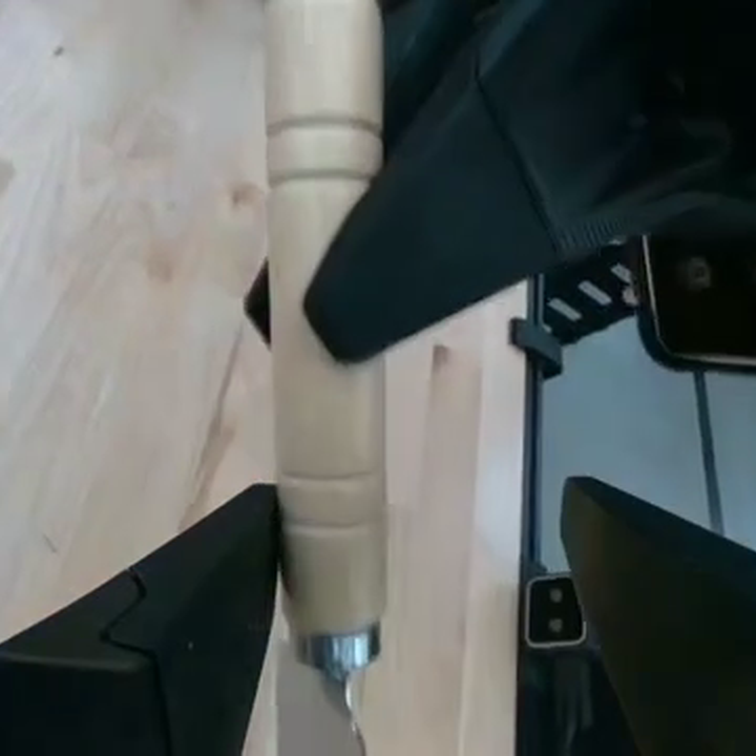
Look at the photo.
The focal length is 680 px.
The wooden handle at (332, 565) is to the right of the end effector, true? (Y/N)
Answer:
N
